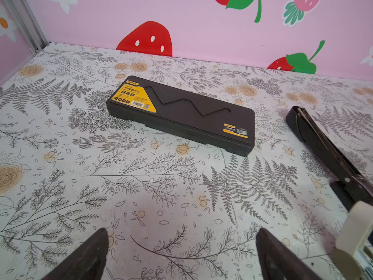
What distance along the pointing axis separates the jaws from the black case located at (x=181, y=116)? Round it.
19 centimeters
